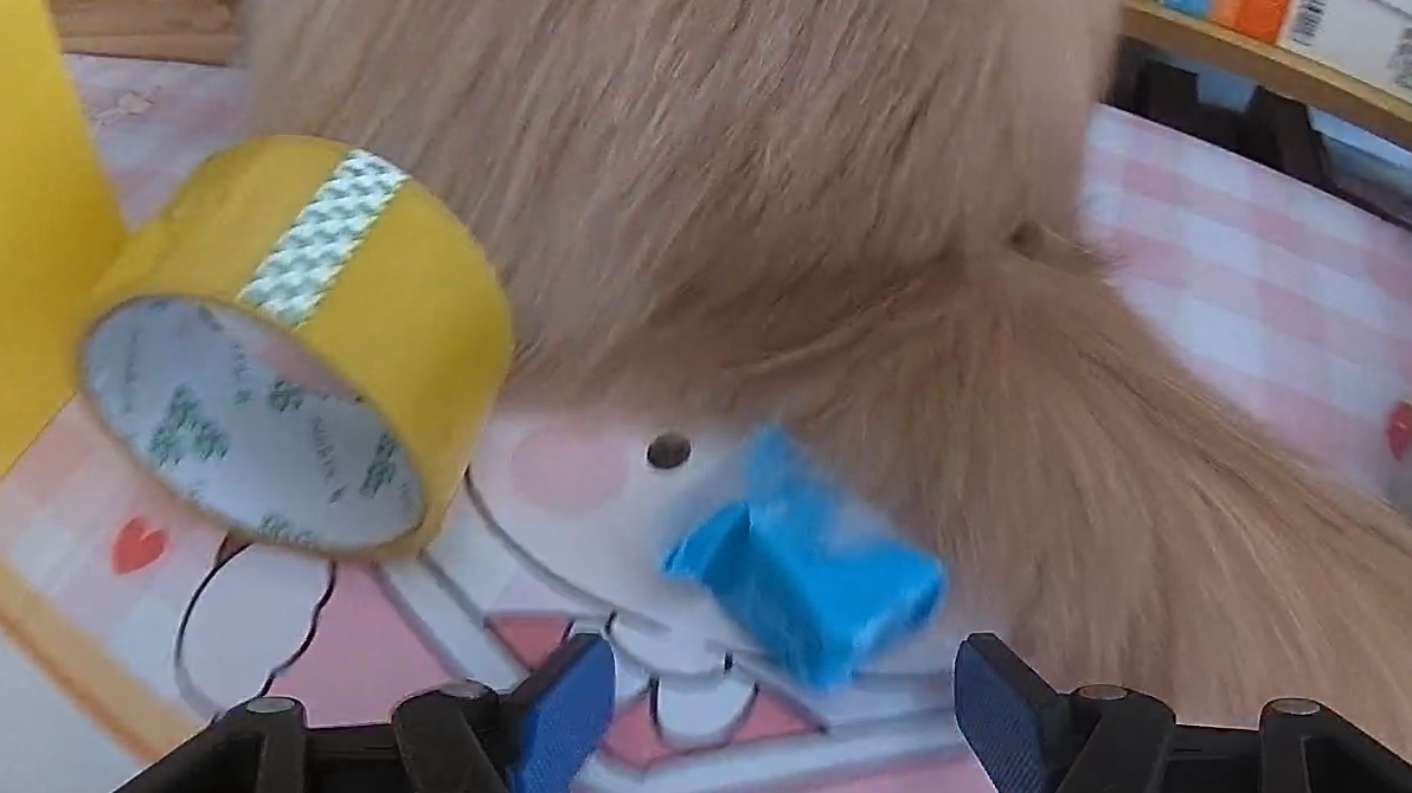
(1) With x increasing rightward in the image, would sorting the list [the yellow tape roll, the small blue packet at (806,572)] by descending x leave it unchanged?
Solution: no
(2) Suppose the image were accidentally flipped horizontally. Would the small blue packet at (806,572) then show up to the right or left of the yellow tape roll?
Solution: left
